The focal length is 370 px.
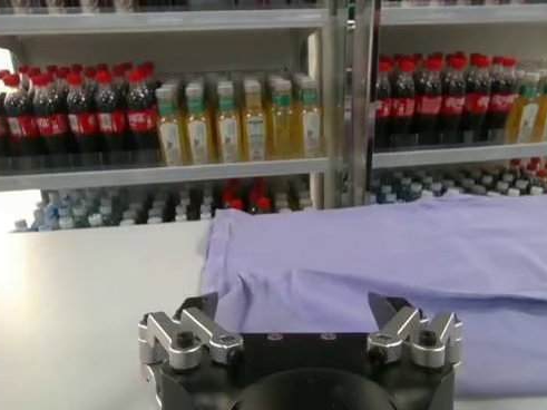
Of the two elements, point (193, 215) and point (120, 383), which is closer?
point (120, 383)

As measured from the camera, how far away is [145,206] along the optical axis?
1.12 metres

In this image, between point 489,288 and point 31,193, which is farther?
point 31,193

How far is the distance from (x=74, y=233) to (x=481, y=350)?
1.384ft

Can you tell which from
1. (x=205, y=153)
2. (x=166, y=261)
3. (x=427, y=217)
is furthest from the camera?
(x=205, y=153)

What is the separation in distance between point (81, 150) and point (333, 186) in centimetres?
65.5

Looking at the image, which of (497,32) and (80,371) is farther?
(497,32)

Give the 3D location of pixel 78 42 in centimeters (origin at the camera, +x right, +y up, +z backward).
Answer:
(-59.6, 49.4, -111.4)

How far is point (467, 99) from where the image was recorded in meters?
1.00

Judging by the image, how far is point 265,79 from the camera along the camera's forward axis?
40.17 inches

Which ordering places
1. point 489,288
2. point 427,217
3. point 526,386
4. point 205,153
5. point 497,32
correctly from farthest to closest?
point 497,32 → point 205,153 → point 427,217 → point 489,288 → point 526,386

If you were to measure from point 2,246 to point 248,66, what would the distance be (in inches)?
38.28

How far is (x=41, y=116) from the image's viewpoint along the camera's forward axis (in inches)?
34.43

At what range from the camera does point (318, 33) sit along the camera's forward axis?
1.09 meters

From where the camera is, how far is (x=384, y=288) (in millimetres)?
320

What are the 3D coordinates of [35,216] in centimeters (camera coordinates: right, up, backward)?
(-71.2, -3.5, -108.7)

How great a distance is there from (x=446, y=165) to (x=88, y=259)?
124.2 centimetres

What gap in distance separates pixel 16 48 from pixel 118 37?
1.032 feet

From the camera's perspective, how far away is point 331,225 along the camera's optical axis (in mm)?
428

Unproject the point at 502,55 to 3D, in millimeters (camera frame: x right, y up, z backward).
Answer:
(827, 539, -1307)

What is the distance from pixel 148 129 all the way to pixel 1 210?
0.93 meters

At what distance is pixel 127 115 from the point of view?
0.91 metres

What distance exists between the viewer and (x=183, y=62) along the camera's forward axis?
1.17 m
